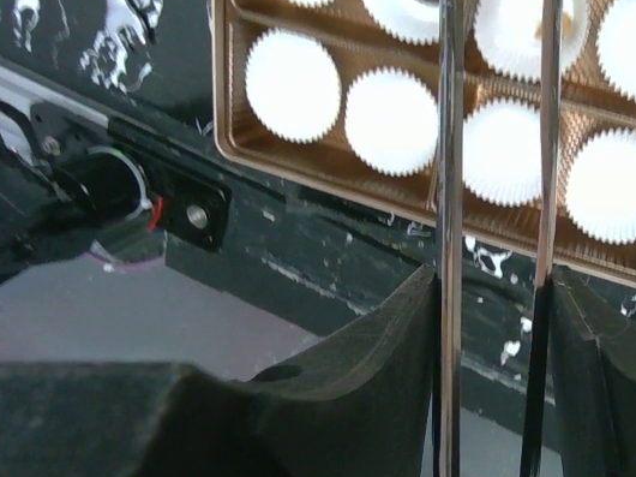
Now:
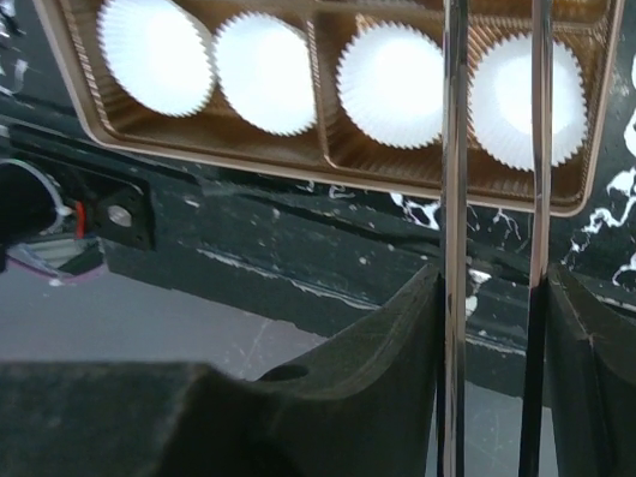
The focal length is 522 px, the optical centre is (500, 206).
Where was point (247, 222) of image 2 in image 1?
[318, 242]
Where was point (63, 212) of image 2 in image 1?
[144, 204]
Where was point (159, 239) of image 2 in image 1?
[225, 243]
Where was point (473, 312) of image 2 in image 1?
[513, 357]
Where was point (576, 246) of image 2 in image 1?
[624, 311]
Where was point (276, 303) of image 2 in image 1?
[325, 320]
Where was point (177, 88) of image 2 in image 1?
[301, 117]
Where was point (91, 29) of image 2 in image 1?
[242, 56]
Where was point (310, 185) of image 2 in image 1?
[391, 219]
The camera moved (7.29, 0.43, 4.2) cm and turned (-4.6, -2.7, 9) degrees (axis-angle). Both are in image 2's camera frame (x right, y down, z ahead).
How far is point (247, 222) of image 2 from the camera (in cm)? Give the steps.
Same point in image 1: (318, 242)
Lens distortion: small
Without the rotation = (318, 242) rotated by (4.6, 2.7, -9) degrees = (350, 226)
Disparity in x = 350 - 247 = 103 px
Pixels from centre = 350 - 500 = -150 px
Depth = (focal length * move right - pixels from centre * move ahead) / disparity = (522 * 7.29 - (-150) * 4.2) / 103 = (3805.38 - (-630)) / 103 = 4435.38 / 103 = 43.1 cm
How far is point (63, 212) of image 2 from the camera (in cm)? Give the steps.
Same point in image 1: (144, 204)
Lens distortion: too large to triangulate
Estimated depth ≈ 42.9 cm
